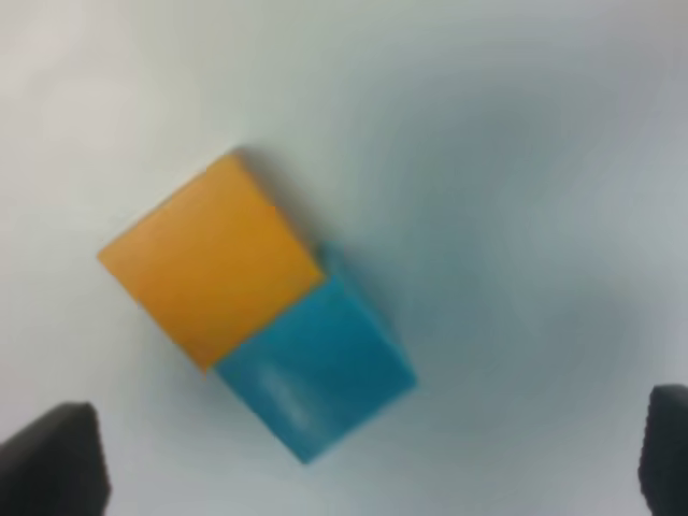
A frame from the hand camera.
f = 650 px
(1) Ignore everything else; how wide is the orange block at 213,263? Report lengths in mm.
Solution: I'd put it at 44 mm.
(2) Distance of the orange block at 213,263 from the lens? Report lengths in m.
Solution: Close to 0.178 m.
